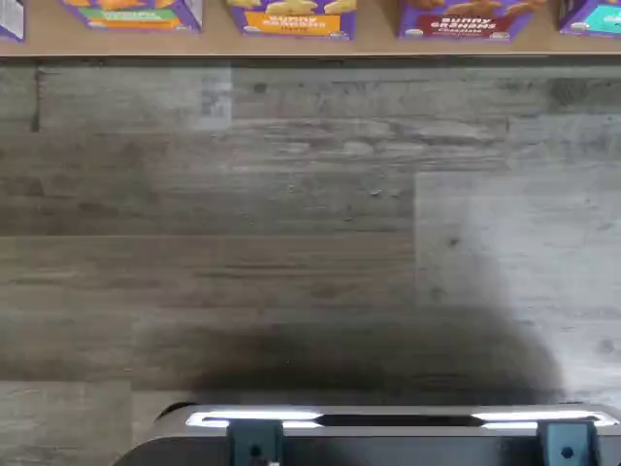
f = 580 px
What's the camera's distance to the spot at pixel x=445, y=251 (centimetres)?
78.9
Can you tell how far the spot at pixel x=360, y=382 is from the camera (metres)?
0.793
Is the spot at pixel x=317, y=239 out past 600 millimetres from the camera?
Yes
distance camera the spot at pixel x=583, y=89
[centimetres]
78.4
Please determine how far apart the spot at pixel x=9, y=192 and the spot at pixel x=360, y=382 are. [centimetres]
54.2
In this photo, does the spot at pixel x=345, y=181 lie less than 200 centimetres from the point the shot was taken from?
Yes
